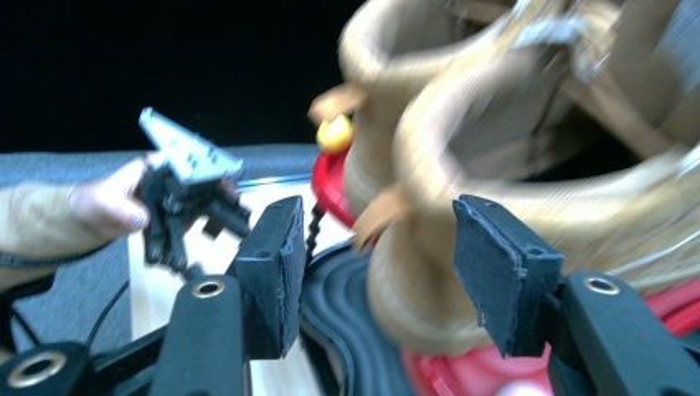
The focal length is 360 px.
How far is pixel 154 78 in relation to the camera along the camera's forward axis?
1.06 m

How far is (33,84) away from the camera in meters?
1.02

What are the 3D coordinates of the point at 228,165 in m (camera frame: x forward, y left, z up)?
(0.369, 0.124, 0.033)

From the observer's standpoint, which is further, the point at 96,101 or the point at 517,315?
the point at 96,101

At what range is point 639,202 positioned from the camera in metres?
0.15

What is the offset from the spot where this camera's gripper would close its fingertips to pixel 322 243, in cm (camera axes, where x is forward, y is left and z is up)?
(52.2, 5.6, -7.4)

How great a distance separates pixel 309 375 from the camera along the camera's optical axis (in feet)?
1.58

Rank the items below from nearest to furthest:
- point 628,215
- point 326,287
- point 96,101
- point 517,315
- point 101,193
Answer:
point 517,315 < point 628,215 < point 101,193 < point 326,287 < point 96,101

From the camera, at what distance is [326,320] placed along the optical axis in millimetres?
425

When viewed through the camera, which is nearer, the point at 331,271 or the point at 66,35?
the point at 331,271

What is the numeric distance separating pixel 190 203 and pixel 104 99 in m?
1.00

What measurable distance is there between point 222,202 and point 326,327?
188 millimetres

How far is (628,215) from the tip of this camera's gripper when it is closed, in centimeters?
11.6

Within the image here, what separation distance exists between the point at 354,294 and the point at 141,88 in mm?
998

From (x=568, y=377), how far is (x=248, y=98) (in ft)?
3.94

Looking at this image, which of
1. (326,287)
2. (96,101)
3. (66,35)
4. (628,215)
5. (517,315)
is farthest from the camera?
(96,101)

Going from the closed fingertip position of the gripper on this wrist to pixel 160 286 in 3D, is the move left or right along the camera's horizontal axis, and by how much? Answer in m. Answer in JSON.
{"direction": "left", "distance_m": 0.287}

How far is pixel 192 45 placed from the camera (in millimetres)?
1017

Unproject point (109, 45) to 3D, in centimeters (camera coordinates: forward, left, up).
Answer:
(98.0, 66.0, 42.0)

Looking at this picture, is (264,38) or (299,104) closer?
(264,38)

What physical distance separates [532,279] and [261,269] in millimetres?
53

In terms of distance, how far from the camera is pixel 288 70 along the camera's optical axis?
112.4 centimetres

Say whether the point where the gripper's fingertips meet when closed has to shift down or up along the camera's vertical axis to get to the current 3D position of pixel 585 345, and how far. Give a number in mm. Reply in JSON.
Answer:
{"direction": "down", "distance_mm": 18}

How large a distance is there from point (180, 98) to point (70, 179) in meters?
0.54

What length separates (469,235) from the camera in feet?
0.30

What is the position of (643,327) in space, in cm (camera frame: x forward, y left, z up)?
(5.6, -4.6, -2.0)

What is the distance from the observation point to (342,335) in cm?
41.5
